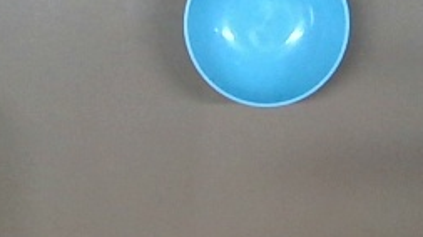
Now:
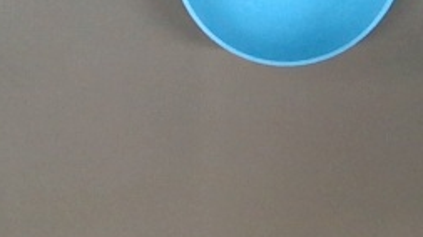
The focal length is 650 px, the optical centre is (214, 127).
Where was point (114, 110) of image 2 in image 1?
[134, 154]
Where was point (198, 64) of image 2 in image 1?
[200, 115]
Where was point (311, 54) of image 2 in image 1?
[285, 97]
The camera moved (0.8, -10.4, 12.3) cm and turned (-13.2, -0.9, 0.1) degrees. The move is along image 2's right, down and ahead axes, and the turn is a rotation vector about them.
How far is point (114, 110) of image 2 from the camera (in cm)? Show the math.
In image 1: (134, 154)
Lens distortion: small
With the camera's turn undone = (134, 154) rotated by (13.2, 0.9, -0.1) degrees = (143, 3)
Disparity in y = 3 - 110 = -107 px
Pixels from centre = 3 - 127 = -124 px
Depth = (focal length · move down - pixels from centre · move ahead) / disparity = (650 · (-10.4) - (-124) · 12.3) / (-107) = (-6760 - (-1525.2)) / (-107) = -5234.8 / (-107) = 48.9 cm
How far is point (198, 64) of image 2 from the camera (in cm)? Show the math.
In image 1: (200, 115)
Lens distortion: small
With the camera's turn undone = (200, 115) rotated by (13.2, 0.9, -0.1) degrees = (210, -38)
Disparity in y = -38 - 64 = -102 px
Pixels from centre = -38 - 127 = -165 px
Depth = (focal length · move down - pixels from centre · move ahead) / disparity = (650 · (-10.4) - (-165) · 12.3) / (-102) = (-6760 - (-2029.5)) / (-102) = -4730.5 / (-102) = 46.4 cm
